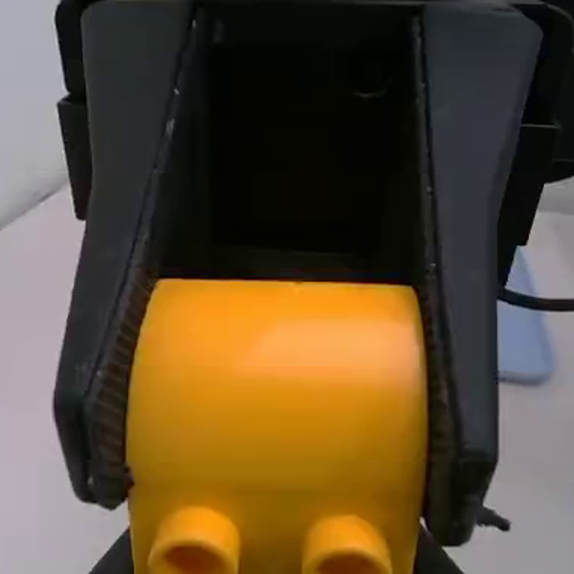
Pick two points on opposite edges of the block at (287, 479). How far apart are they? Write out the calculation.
Real size ≈ 3.2 cm
Edge pixels: (133, 479), (424, 479)
Size in the image = 424 − 133 = 291 px
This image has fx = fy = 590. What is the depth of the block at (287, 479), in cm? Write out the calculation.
Distance from the camera = focal length × real size ÷ size in the image = 590 × 3.2 ÷ 291 = 6.5 cm
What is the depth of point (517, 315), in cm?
57.6
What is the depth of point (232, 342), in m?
0.065
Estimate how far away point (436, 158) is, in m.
0.075
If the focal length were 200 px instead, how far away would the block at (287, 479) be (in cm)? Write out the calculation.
Distance from the camera = focal length × real size ÷ size in the image = 200 × 3.2 ÷ 291 = 2.2 cm
